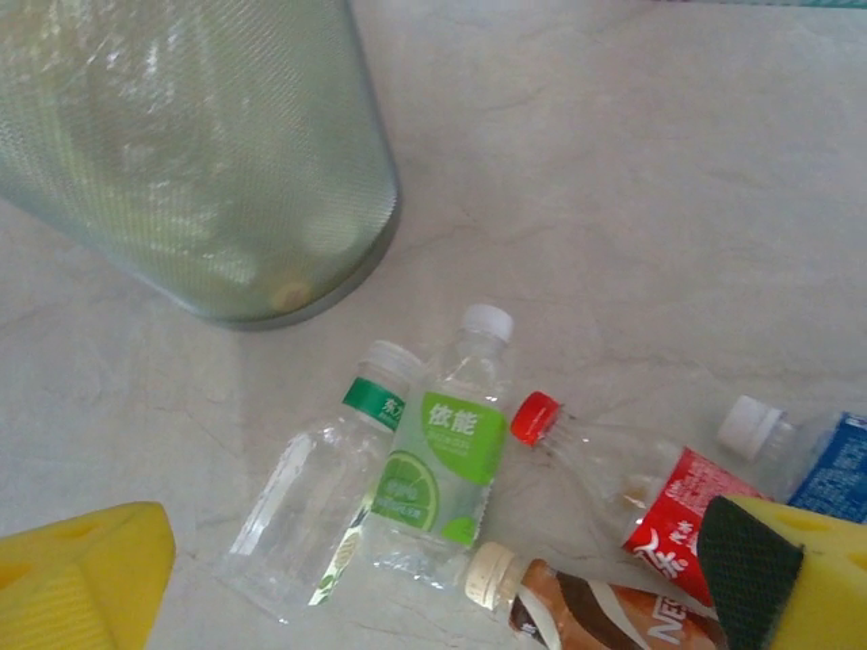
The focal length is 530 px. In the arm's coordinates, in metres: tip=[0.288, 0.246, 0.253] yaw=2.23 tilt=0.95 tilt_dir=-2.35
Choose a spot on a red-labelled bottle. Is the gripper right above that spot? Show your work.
Red-labelled bottle: pixel (648, 486)
Spot straight below the gripper: (508, 574)
Offset right in the picture ≈ 0.070 m
Offset up in the picture ≈ 0.037 m
Picture right, in the arm's axes = (cos(yaw), sin(yaw)) = (cos(2.23), sin(2.23)) = (-0.612, 0.790)
Picture up, in the arm's axes = (-sin(yaw), cos(yaw)) = (-0.790, -0.612)
Move = offset right · picture right + offset up · picture up = 0.070 · (-0.612, 0.790) + 0.037 · (-0.790, -0.612) = (-0.072, 0.033) m
Goal = tip + move = (0.288, 0.246) + (-0.072, 0.033) = (0.216, 0.279) m
Length of the move = √((-0.072)² + 0.033²) = 0.079 m
Lined up (within 0.02 m)? 0.079 ≥ 0.02, so no
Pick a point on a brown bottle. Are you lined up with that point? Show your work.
Brown bottle: pixel (571, 612)
Spot straight below the gripper: (508, 574)
Offset right in the picture ≈ 0.029 m
Offset up in the picture ≈ -0.017 m
Picture right, in the arm's axes = (cos(yaw), sin(yaw)) = (cos(2.23), sin(2.23)) = (-0.612, 0.790)
Picture up, in the arm's axes = (-sin(yaw), cos(yaw)) = (-0.790, -0.612)
Move = offset right · picture right + offset up · picture up = 0.029 · (-0.612, 0.790) + (-0.017) · (-0.790, -0.612) = (-0.004, 0.033) m
Goal = tip + move = (0.288, 0.246) + (-0.004, 0.033) = (0.284, 0.279) m
Length of the move = √((-0.004)² + 0.033²) = 0.033 m
Lined up (within 0.02 m)? 0.033 ≥ 0.02, so no
